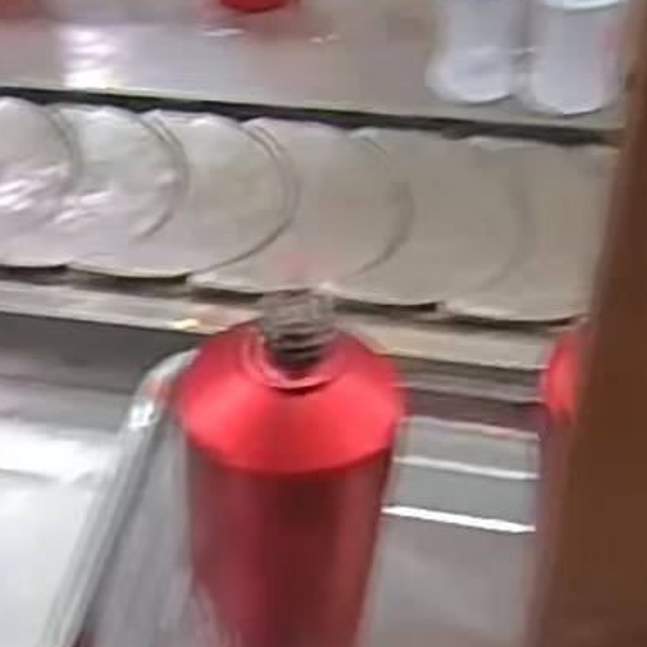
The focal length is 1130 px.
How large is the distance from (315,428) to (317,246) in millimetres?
332

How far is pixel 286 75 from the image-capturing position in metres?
0.88

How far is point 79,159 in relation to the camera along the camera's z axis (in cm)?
77.9

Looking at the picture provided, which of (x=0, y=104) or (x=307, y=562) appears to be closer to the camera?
(x=307, y=562)

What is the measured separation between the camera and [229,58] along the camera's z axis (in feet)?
2.93

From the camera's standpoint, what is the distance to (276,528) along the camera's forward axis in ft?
1.40

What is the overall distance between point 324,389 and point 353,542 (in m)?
0.08

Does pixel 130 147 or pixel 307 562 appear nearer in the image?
pixel 307 562

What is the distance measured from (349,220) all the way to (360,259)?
3.4 cm

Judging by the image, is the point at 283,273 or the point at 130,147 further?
the point at 130,147

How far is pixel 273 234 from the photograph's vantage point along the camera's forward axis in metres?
0.72

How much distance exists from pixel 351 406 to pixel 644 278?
173 millimetres

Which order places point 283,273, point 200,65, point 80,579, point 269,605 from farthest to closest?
point 200,65
point 283,273
point 80,579
point 269,605

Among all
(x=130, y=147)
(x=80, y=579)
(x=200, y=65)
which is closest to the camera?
(x=80, y=579)

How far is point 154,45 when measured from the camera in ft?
2.99

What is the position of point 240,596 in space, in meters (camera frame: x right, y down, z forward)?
(-0.033, 0.109, 0.451)

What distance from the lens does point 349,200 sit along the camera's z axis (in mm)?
749

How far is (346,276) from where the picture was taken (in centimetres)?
70.6

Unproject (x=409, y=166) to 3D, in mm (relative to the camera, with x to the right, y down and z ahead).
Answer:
(58, -107, 772)

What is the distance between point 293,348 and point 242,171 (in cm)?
39.4

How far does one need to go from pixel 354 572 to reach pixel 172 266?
0.30m

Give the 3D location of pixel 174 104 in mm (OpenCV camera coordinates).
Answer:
(-110, -162, 827)

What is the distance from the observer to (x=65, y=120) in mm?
815
